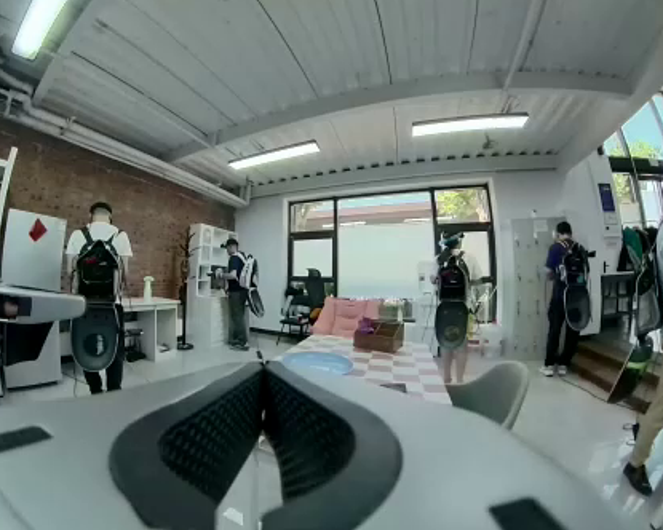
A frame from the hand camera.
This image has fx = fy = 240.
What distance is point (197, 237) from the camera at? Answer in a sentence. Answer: The camera is separated from point (197, 237) by 333.8 centimetres.
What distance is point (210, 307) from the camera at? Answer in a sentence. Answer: The camera is separated from point (210, 307) by 321.1 centimetres.
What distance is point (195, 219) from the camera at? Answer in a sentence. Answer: The camera is separated from point (195, 219) by 361.1 centimetres.
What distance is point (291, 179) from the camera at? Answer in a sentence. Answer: The camera is separated from point (291, 179) by 430.9 centimetres.
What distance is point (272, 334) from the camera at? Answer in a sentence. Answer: The camera is separated from point (272, 334) by 438.4 centimetres.
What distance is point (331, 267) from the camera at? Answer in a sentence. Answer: The camera is separated from point (331, 267) by 449.3 centimetres.
